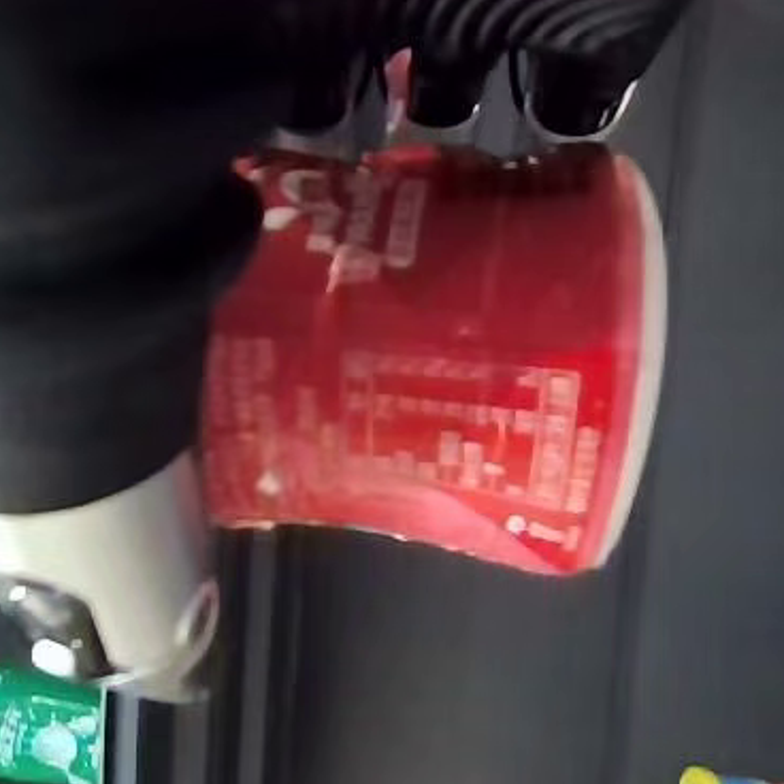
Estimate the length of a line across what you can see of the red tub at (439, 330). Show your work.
Real size ≈ 6.3 cm
Endpoints: (408, 539), (467, 149)
Size in the image = √((467 - 408)² + (539 - 149)²) = 394 px
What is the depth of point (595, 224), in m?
0.091
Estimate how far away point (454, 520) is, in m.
0.097
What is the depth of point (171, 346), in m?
0.063
